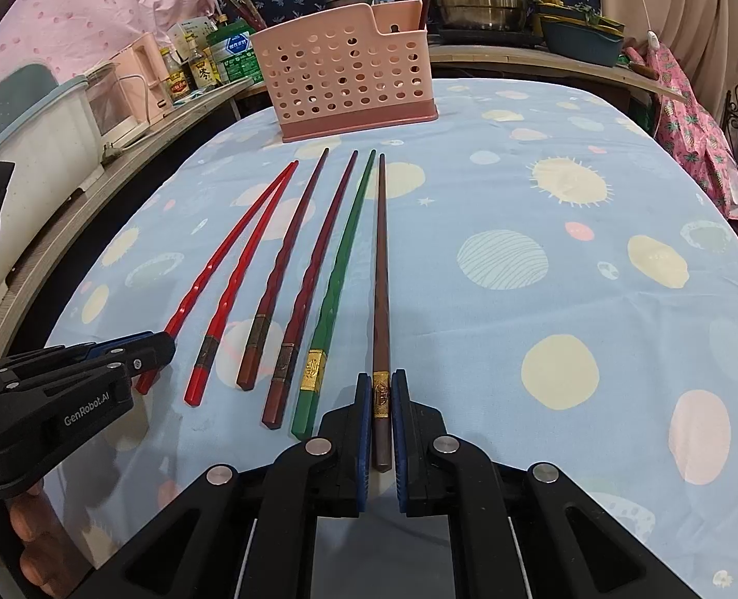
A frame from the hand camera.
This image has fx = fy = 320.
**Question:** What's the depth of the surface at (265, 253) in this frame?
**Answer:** Approx. 8 in.

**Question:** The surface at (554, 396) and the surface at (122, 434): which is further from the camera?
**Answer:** The surface at (122, 434).

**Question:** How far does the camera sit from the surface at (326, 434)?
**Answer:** Approx. 3 in.

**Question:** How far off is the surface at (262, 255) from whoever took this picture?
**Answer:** Approx. 8 in.

